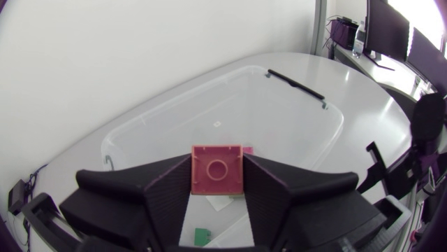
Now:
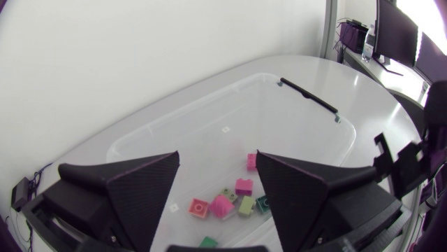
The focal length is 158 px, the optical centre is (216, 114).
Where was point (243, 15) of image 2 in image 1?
[233, 14]
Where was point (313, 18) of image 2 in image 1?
[303, 16]
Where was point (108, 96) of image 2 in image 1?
[102, 94]
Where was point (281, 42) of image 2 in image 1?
[271, 39]
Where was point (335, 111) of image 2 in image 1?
[322, 98]
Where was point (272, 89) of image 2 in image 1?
[261, 81]
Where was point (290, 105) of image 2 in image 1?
[278, 95]
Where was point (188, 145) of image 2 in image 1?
[180, 135]
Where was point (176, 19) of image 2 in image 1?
[168, 18]
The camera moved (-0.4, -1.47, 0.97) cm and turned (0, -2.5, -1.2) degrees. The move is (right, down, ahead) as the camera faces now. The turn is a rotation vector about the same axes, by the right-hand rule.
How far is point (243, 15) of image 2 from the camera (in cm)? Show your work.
Match in image 1: (233, 14)
Lens distortion: too large to triangulate
Estimated depth ≈ 56.5 cm
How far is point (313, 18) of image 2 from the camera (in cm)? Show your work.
Match in image 1: (303, 16)
Lens distortion: too large to triangulate
Estimated depth ≈ 86.2 cm
